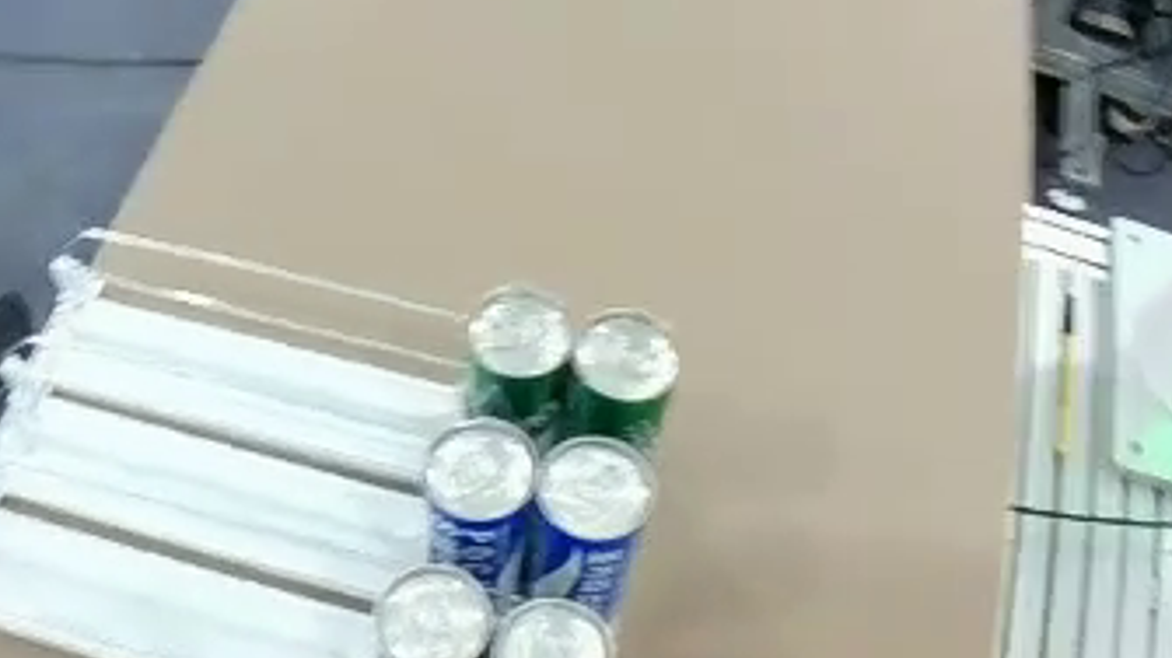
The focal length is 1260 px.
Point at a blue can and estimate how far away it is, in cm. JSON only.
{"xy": [481, 467], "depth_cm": 56.6}
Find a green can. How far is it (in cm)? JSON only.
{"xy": [620, 362], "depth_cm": 59.3}
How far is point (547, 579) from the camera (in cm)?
61.5
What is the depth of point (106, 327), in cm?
75.5
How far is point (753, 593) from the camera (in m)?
0.691
